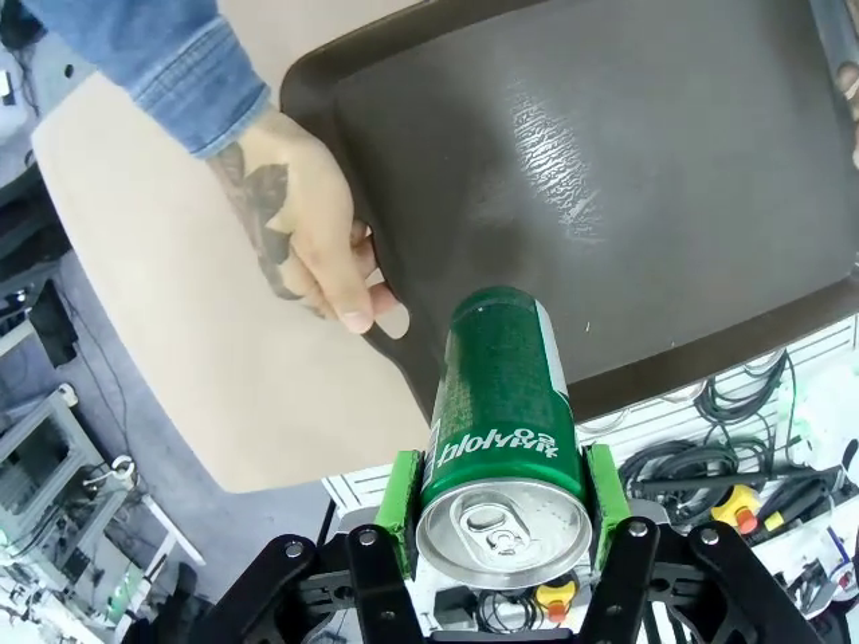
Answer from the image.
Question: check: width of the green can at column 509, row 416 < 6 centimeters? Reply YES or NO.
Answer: YES

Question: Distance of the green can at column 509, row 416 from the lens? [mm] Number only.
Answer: 131

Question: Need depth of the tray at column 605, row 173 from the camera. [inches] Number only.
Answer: 10.7

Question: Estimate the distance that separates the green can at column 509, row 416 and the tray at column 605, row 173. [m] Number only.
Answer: 0.202

